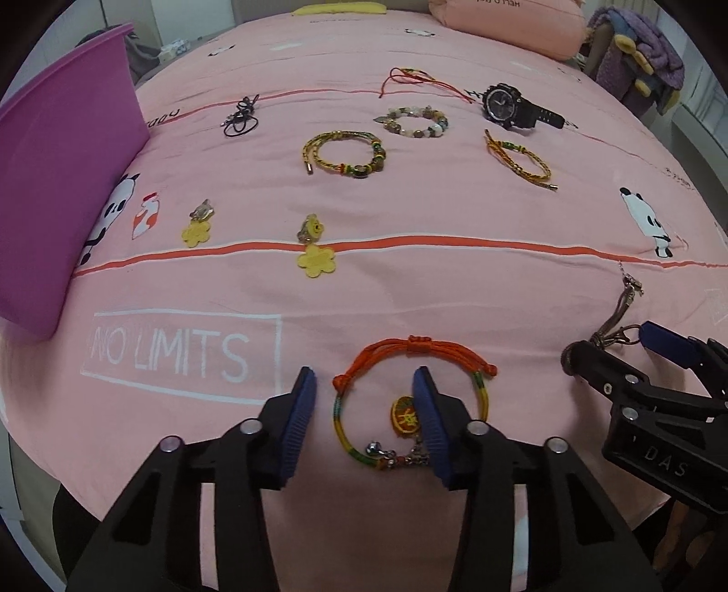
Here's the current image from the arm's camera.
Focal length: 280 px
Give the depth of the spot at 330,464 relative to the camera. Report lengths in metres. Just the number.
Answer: 0.103
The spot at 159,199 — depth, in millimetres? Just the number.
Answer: 174
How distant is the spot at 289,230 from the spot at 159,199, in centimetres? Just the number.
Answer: 13.6
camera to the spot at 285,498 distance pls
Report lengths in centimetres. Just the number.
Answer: 9.6
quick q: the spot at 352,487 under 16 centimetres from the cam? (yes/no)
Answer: yes
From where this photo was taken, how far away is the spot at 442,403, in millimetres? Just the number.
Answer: 92
